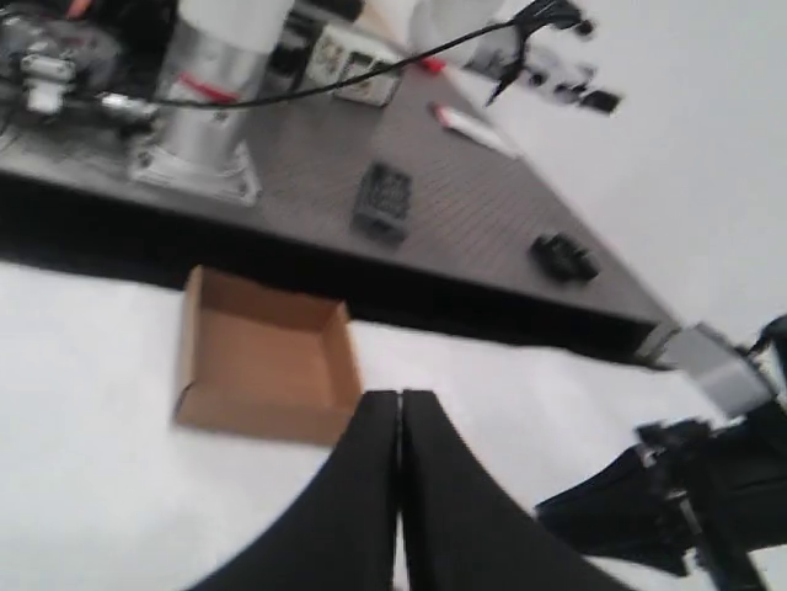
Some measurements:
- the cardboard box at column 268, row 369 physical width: 6.1 inches
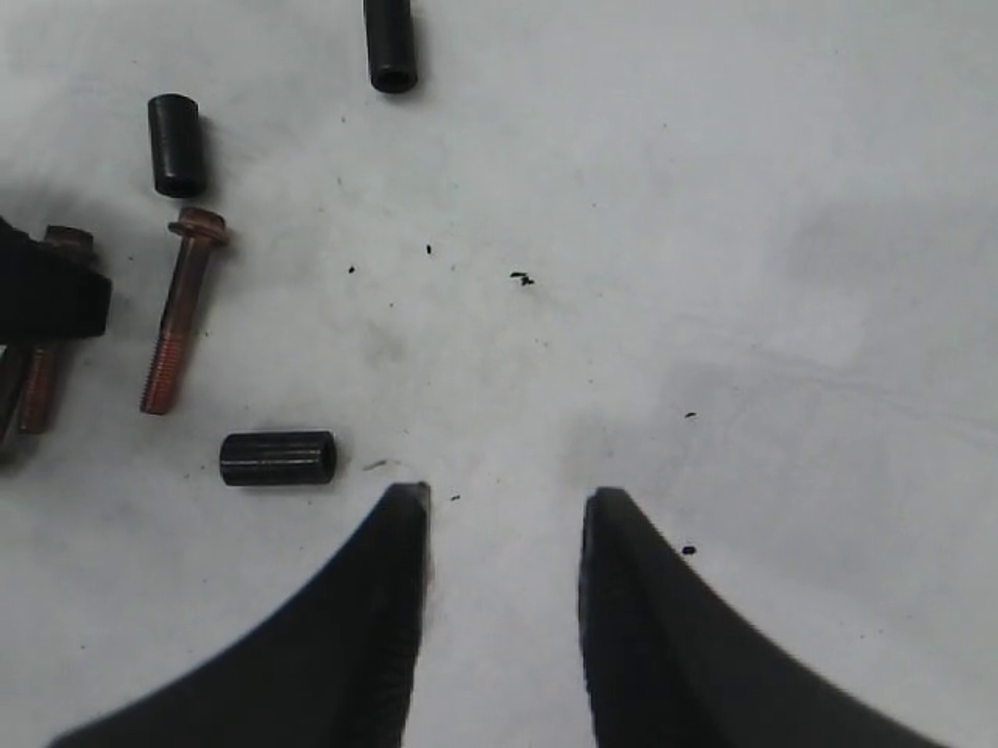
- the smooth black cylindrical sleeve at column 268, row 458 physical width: 0.7 inches
